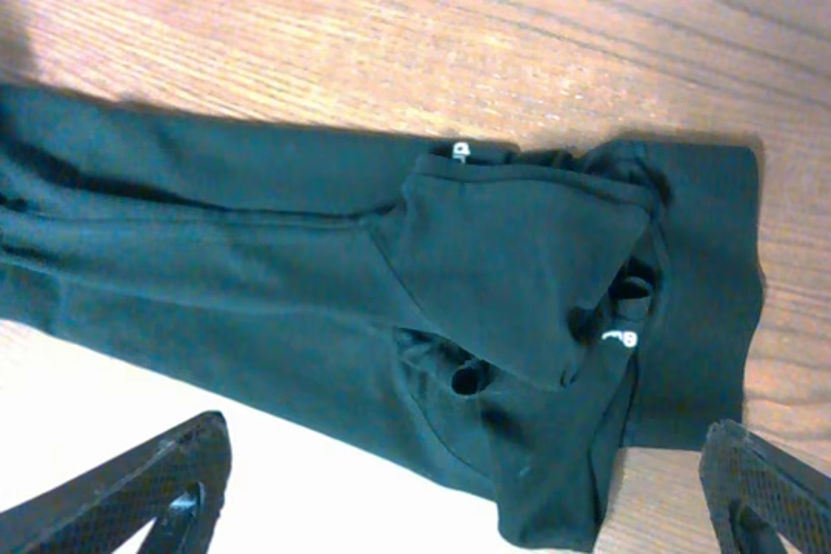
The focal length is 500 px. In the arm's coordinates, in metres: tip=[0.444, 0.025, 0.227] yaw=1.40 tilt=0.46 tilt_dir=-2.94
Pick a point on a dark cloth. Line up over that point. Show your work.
Dark cloth: pixel (482, 308)
Going straight down, the gripper lands at: (525, 338)
Error right in the picture: about -0.026 m
Error up in the picture: about 0.015 m
Picture right, in the arm's axes = (cos(yaw), sin(yaw)) = (cos(1.40), sin(1.40)) = (0.170, 0.985)
Picture up, in the arm's axes = (-sin(yaw), cos(yaw)) = (-0.985, 0.170)
Move = error right * picture right + error up * picture up = -0.026 * (0.170, 0.985) + 0.015 * (-0.985, 0.170) = (-0.019, -0.023) m
New position = tip + move = (0.444, 0.025) + (-0.019, -0.023) = (0.425, 0.002) m
Length of the move = sqrt((-0.019)^2 + (-0.023)^2) = 0.030 m
Lined up before the move (within 0.02 m)? 0.030 >= 0.02, so no
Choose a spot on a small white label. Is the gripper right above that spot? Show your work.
Small white label: pixel (627, 336)
Going straight down, the gripper lands at: (525, 338)
Error right in the picture: about 0.056 m
Error up in the picture: about 0.000 m
Picture right, in the arm's axes = (cos(yaw), sin(yaw)) = (cos(1.40), sin(1.40)) = (0.170, 0.985)
Picture up, in the arm's axes = (-sin(yaw), cos(yaw)) = (-0.985, 0.170)
Move = error right * picture right + error up * picture up = 0.056 * (0.170, 0.985) + 0.000 * (-0.985, 0.170) = (0.010, 0.055) m
New position = tip + move = (0.444, 0.025) + (0.010, 0.055) = (0.454, 0.080) m
Length of the move = sqrt(0.010^2 + 0.055^2) = 0.056 m
Lined up (within 0.02 m)? 0.056 >= 0.02, so no
